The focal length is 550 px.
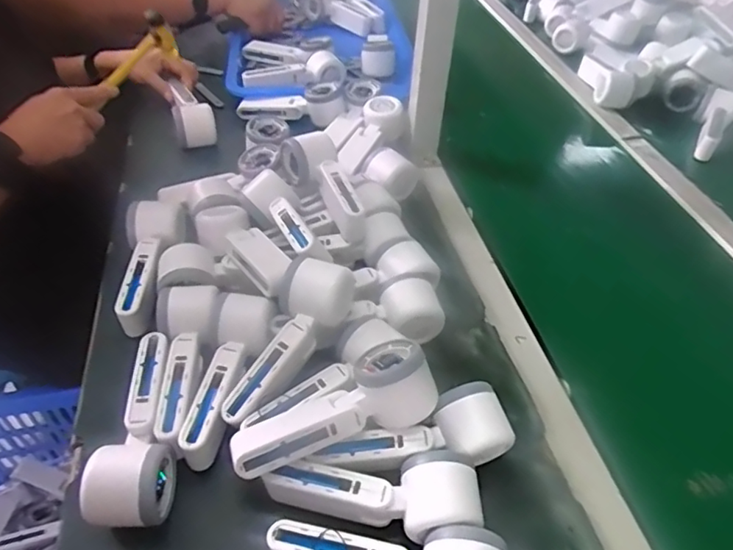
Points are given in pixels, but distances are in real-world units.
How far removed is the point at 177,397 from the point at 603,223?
26.48 inches

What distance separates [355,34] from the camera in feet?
3.618

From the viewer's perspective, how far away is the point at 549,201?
0.853 metres

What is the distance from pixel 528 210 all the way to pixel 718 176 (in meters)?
0.455

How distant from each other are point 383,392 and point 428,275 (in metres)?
0.175

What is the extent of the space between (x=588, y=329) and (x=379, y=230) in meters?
0.441

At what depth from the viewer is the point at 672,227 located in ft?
2.674

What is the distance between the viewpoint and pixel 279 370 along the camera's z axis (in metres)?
0.468

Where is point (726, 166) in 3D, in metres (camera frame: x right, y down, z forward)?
(0.662, -0.200, 1.021)

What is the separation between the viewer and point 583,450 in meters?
0.482

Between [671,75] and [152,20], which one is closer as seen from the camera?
[152,20]

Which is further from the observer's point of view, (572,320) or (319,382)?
(572,320)

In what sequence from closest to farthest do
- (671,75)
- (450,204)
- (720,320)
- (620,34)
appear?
(450,204)
(720,320)
(671,75)
(620,34)

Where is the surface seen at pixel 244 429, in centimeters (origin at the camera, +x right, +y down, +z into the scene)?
(-9.8, 12.4, 44.4)

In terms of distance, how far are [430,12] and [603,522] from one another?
1.918 feet

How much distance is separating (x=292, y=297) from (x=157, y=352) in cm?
12.9

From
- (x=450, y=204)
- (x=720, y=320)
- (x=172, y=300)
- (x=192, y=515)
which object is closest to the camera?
(x=192, y=515)

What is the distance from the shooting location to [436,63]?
0.732m

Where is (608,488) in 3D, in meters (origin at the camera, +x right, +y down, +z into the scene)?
(0.200, 0.176, 0.457)

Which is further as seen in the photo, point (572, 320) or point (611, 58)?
point (611, 58)

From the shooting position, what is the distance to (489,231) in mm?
862

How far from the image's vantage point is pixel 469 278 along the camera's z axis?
60.8 cm

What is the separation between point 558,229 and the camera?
0.855 meters
